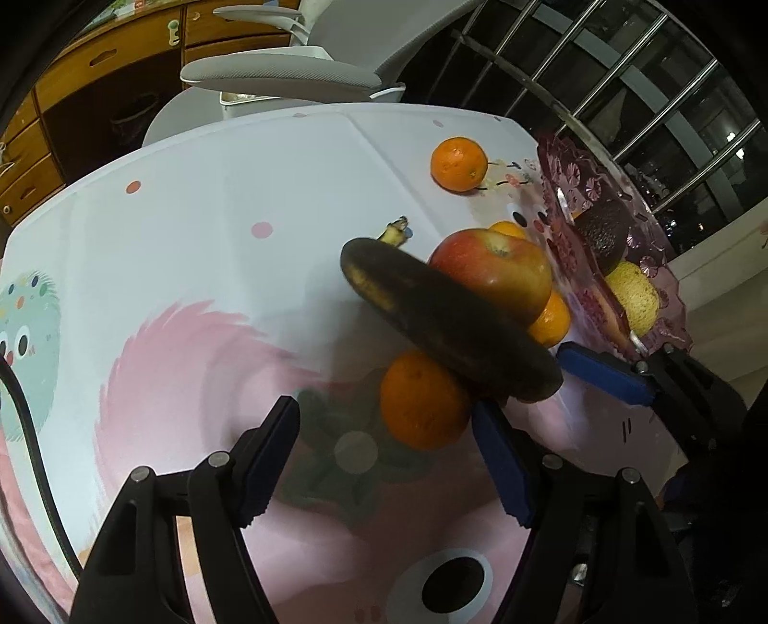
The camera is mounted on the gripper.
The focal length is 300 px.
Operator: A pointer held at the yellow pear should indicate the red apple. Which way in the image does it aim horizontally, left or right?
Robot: left
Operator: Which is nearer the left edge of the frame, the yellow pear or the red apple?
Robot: the red apple
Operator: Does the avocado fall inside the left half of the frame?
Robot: no
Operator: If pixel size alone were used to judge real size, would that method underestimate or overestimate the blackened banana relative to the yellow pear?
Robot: overestimate
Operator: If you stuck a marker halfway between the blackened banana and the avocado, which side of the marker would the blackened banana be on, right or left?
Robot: left
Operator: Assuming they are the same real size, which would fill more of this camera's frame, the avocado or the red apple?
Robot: the red apple
